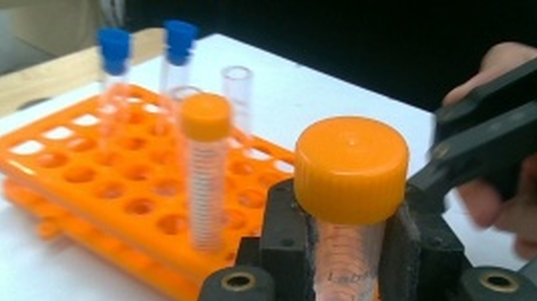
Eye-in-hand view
**Determine whether the orange cap @ <352, 155> is narrower than 4.5 centimetres. Answer in JSON.**
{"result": true}

**Guess how far the blue screw cap @ <115, 39> is from the lens. I need it in centimeters. Answer in JSON.**
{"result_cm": 22.0}

